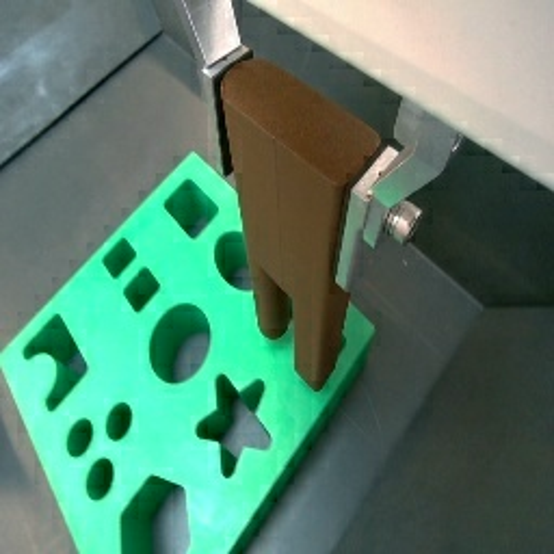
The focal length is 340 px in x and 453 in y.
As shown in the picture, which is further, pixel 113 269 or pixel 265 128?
pixel 113 269

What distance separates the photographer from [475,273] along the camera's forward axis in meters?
0.303

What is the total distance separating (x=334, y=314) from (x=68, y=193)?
0.412m

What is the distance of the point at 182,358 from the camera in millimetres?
326

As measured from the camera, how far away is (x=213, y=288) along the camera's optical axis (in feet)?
0.975

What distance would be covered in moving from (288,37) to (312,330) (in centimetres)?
26.6

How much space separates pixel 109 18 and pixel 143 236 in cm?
34.9

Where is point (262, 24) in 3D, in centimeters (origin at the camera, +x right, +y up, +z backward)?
(-0.9, 20.6, -36.6)

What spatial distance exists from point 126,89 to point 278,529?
1.604 ft

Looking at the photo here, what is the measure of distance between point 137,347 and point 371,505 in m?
0.211

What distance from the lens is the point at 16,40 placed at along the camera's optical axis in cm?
47.2

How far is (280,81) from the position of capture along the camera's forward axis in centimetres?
13.1

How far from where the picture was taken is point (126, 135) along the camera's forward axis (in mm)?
468

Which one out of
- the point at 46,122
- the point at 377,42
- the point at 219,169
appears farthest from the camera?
the point at 46,122

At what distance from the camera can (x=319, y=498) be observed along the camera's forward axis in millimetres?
271

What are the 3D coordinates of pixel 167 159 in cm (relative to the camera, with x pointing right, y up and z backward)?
(-13.5, 11.6, -44.0)

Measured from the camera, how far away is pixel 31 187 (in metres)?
0.453

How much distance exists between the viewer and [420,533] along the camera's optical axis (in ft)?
0.701

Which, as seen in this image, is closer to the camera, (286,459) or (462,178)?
(286,459)

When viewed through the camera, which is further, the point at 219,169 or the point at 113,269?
the point at 113,269

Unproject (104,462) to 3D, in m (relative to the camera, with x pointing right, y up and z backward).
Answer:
(-0.128, -0.107, -0.258)

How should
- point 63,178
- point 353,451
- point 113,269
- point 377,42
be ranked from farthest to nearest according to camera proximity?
point 63,178
point 113,269
point 353,451
point 377,42

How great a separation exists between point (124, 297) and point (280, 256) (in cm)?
19.9
